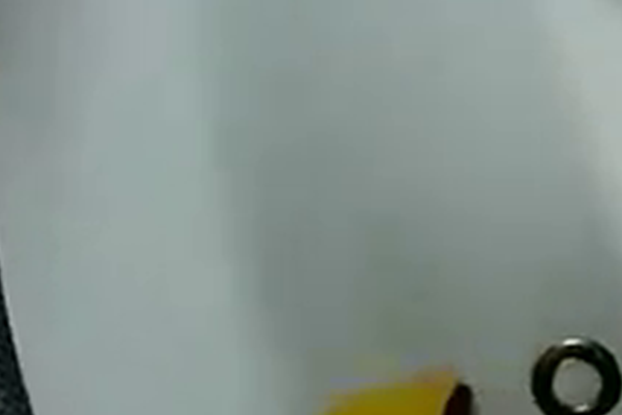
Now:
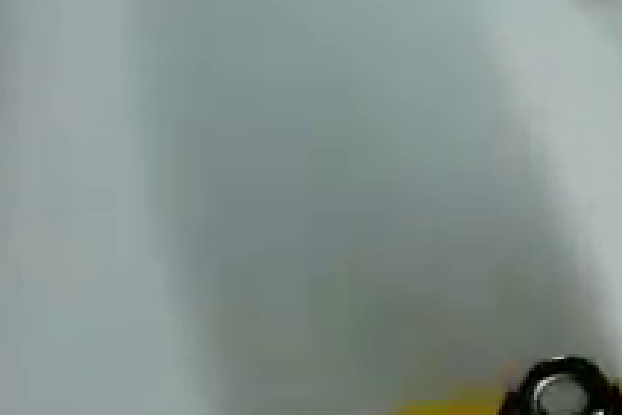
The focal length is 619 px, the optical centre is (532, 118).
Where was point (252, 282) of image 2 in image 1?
[285, 261]
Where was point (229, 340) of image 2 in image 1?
[261, 317]
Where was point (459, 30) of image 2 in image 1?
[487, 23]
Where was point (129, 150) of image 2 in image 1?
[174, 138]
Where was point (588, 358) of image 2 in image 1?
[604, 342]
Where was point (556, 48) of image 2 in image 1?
[579, 38]
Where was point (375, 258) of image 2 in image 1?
[403, 238]
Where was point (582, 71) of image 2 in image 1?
[604, 59]
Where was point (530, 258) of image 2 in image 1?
[553, 239]
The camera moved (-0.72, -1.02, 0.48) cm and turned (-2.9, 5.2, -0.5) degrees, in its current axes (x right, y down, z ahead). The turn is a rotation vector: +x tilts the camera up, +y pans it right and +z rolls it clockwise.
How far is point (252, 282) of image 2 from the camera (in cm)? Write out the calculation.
In image 1: (285, 261)
Lens distortion: too large to triangulate
Depth ≈ 12.4 cm
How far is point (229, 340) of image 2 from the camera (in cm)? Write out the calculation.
In image 1: (261, 317)
Lens distortion: too large to triangulate
Depth ≈ 12.1 cm
